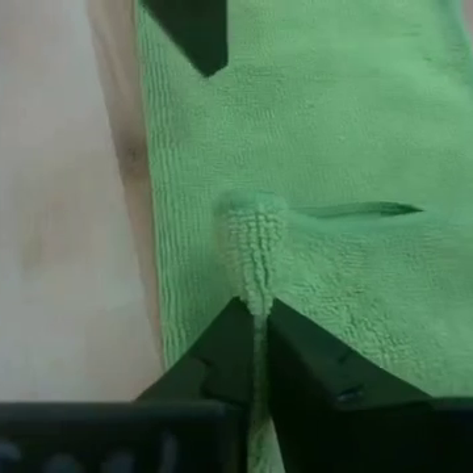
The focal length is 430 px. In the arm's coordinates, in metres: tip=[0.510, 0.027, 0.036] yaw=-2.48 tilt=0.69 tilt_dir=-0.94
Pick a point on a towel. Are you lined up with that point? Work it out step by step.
Towel: at (250, 256)
Where the gripper would land, going straight down: (238, 333)
Gap right in the image ~ -0.002 m
Gap up in the image ~ 0.010 m
Image right, in the arm's axes = (cos(yaw), sin(yaw)) = (cos(-2.48), sin(-2.48)) = (-0.789, -0.614)
Image up, in the arm's axes = (-sin(yaw), cos(yaw)) = (0.614, -0.789)
Move = gap right * image right + gap up * image up = -0.002 * (-0.789, -0.614) + 0.010 * (0.614, -0.789) = (0.008, -0.007) m
New position = tip + move = (0.510, 0.027) + (0.008, -0.007) = (0.518, 0.020) m
Distance to move = sqrt(0.008**2 + (-0.007)**2) = 0.011 m
Lined up (within 0.02 m)? 0.011 < 0.02, so yes
